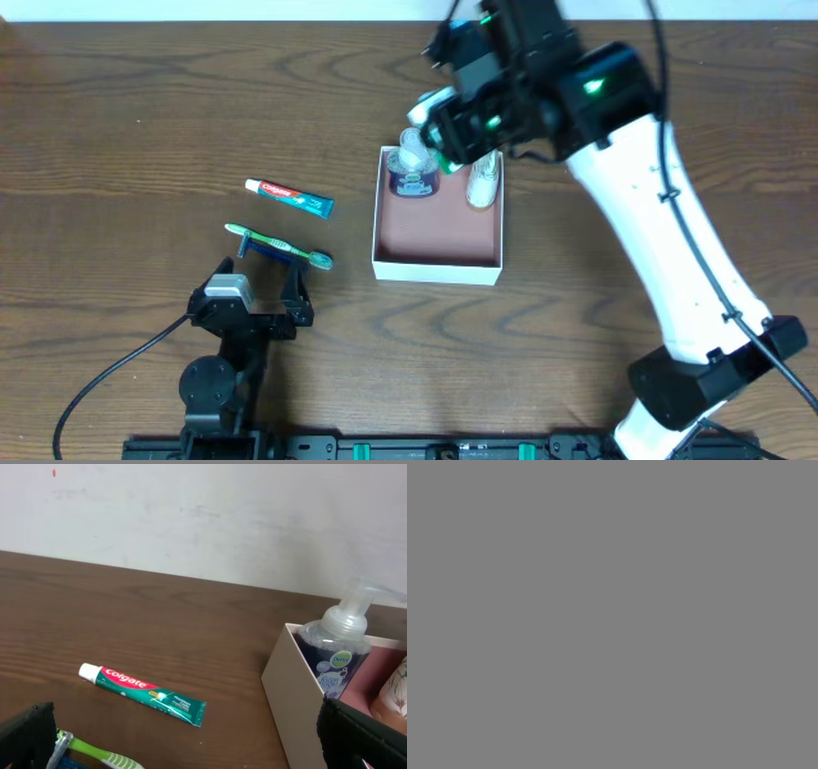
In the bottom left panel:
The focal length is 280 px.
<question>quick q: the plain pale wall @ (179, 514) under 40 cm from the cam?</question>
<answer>No.</answer>
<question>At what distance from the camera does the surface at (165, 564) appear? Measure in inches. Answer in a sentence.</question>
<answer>Looking through the camera, the surface at (165, 564) is about 23.4 in away.</answer>
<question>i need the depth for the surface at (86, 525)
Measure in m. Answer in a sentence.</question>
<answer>The distance between the lens and the surface at (86, 525) is 0.529 m.</answer>
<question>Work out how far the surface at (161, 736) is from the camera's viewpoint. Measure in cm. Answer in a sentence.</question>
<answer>The distance between the lens and the surface at (161, 736) is 27.2 cm.</answer>
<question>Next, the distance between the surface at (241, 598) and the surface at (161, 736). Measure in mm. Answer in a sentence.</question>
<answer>The surface at (241, 598) and the surface at (161, 736) sit about 371 mm from each other.</answer>
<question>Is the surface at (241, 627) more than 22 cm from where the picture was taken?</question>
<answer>Yes.</answer>
